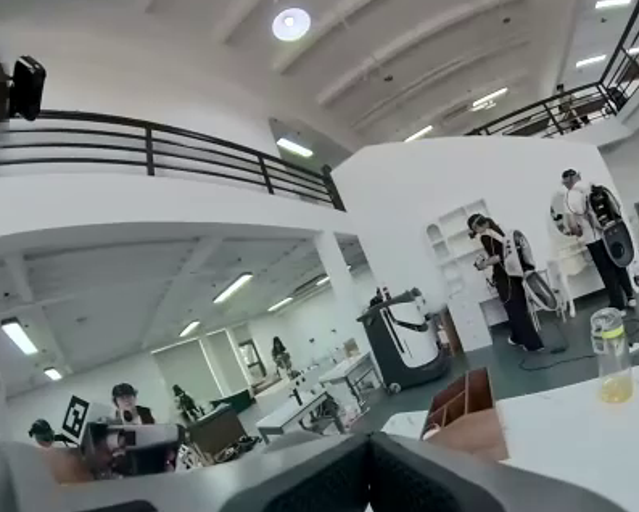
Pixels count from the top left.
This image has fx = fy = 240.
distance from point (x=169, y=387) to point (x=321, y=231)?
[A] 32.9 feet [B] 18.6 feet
[B] 18.6 feet

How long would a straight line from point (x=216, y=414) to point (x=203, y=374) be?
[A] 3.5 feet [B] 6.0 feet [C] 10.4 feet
[C] 10.4 feet

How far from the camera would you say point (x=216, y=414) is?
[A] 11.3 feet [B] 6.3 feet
[A] 11.3 feet

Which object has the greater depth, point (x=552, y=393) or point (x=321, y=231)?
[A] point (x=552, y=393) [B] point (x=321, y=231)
[B] point (x=321, y=231)

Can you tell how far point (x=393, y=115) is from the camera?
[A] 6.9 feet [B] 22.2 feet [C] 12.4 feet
[B] 22.2 feet

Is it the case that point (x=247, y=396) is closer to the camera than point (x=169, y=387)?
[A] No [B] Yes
[A] No

